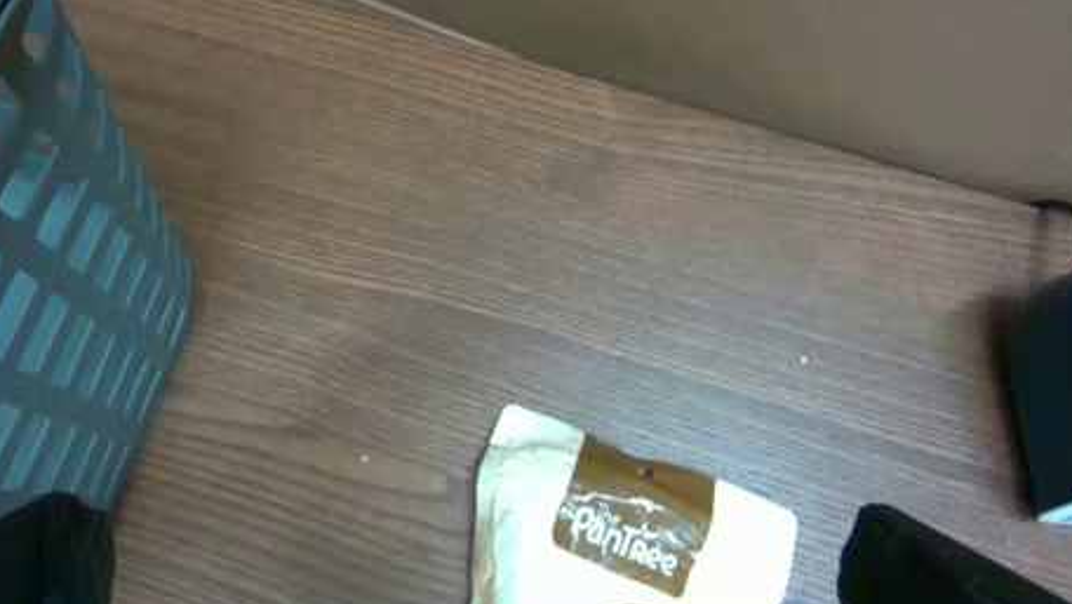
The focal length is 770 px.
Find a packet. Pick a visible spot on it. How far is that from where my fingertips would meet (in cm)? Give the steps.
Where the fingertips would meet: pixel (460, 540), depth ≈ 9.5 cm
Packet: pixel (631, 560), depth ≈ 35.9 cm
Ahead = object depth − fingertip depth = 35.9 − 9.5 = 26.4 cm
Right of the fingertips ≈ 7.8 cm
Down from the fingertips ≈ 10.3 cm
Total distance = √(ahead² + right² + down²) = √(26.4² + 7.8² + 10.3²) = 29.4 cm
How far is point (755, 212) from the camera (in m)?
0.446
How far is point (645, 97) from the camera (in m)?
0.473
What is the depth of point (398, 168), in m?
0.452
